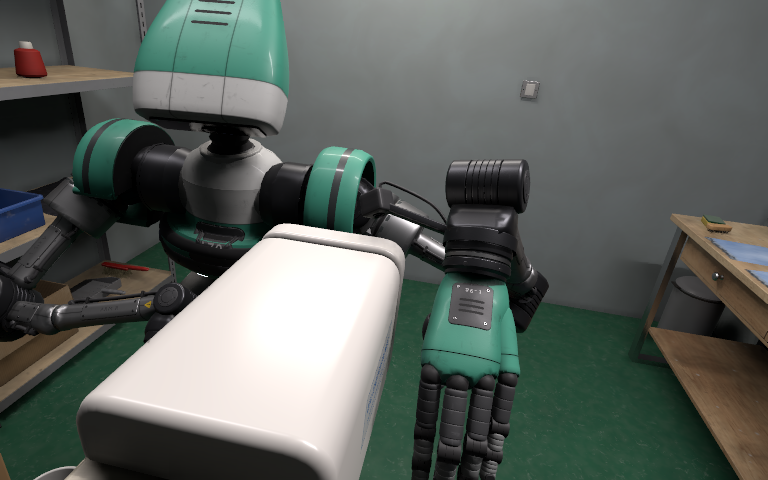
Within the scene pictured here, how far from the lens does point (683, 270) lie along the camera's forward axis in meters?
2.550

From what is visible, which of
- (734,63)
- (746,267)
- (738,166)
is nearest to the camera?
(746,267)

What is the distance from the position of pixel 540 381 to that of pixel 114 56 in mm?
2813

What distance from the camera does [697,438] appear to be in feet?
6.139

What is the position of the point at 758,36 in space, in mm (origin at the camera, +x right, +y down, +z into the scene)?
(1743, -947, 2061)

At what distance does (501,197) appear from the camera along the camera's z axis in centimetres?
38.7

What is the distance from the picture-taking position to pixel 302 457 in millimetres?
201

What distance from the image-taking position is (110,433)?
218 millimetres

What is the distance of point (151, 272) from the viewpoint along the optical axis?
250.7 centimetres

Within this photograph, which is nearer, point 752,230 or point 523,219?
point 752,230

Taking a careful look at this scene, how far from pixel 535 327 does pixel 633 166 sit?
3.360 ft

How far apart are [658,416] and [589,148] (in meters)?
1.349

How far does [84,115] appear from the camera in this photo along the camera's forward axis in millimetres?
2304

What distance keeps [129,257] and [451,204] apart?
9.585 feet

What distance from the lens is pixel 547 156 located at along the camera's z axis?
2443 millimetres

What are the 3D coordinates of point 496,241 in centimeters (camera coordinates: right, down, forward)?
(9.4, 0.1, 36.9)

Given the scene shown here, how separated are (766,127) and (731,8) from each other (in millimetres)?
610

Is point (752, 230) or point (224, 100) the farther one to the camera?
point (752, 230)

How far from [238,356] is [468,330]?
17.8 centimetres

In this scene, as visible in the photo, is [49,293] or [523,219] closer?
[49,293]

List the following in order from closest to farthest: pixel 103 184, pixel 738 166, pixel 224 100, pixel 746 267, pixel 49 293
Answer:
pixel 224 100
pixel 103 184
pixel 746 267
pixel 49 293
pixel 738 166

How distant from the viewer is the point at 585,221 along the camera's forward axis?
8.346 ft

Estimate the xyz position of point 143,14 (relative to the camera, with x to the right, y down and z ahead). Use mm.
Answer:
(-1080, -1012, 1987)
